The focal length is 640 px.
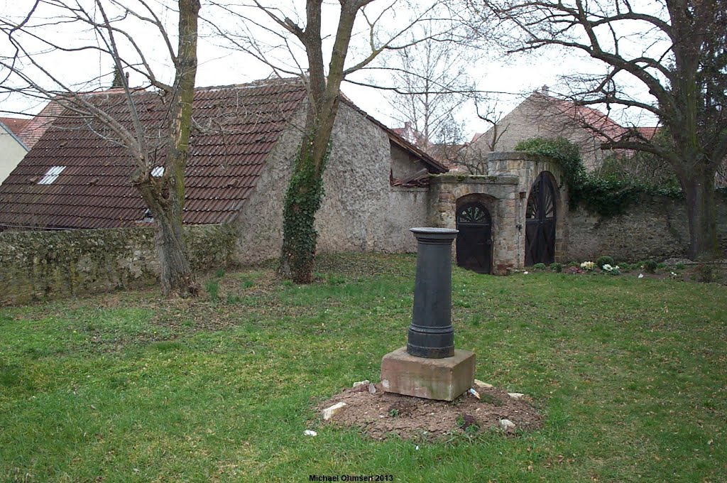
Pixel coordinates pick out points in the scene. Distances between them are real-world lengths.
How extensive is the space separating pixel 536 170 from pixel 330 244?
23.7 feet

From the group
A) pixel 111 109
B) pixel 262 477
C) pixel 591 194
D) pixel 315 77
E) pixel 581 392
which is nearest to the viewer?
pixel 262 477

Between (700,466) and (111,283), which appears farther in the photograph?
(111,283)

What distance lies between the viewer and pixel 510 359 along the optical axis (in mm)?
7051

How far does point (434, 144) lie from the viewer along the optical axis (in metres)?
33.8

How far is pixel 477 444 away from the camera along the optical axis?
452cm

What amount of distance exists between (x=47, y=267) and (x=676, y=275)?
13.9 metres

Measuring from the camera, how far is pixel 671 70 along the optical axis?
17.7m

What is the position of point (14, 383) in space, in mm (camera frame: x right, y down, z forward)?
(-3167, 1292, 5852)

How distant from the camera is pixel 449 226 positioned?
1848 centimetres

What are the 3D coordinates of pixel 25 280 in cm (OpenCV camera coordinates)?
(-497, 57, 948)

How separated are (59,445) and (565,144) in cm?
1952

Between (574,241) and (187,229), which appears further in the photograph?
(574,241)

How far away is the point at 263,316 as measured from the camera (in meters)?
8.98

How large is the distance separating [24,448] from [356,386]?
2.61 m

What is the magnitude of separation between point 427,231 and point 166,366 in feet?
10.2

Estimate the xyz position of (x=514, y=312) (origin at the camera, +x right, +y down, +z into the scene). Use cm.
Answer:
(233, 110, 995)

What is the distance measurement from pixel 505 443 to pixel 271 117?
11.7 metres

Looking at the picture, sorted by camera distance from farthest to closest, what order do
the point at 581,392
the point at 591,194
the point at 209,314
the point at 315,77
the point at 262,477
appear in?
1. the point at 591,194
2. the point at 315,77
3. the point at 209,314
4. the point at 581,392
5. the point at 262,477

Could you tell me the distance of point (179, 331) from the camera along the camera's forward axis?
8.02 m

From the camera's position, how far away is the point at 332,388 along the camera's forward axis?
584cm

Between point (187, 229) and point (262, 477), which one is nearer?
point (262, 477)

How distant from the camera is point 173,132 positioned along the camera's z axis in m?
10.1
